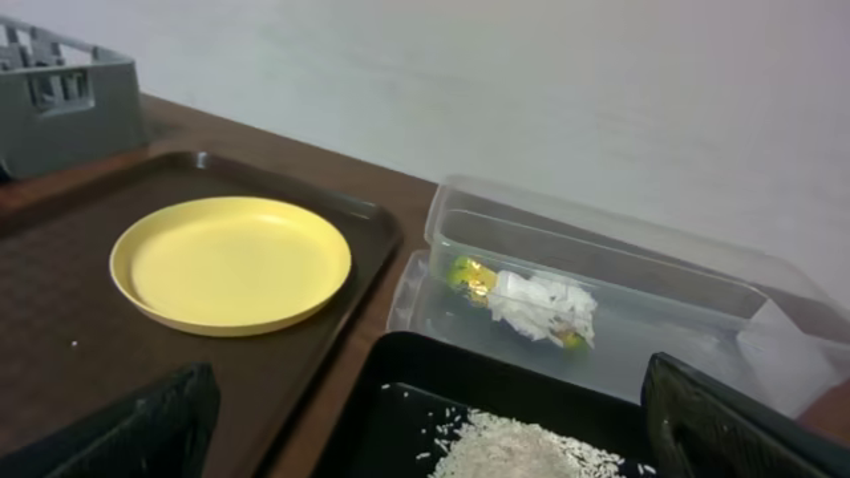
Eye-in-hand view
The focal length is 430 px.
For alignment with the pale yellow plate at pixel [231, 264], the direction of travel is left.
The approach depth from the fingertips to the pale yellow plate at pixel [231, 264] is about 10.1 inches.
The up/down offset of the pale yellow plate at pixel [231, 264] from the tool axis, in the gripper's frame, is 4.1 inches down.
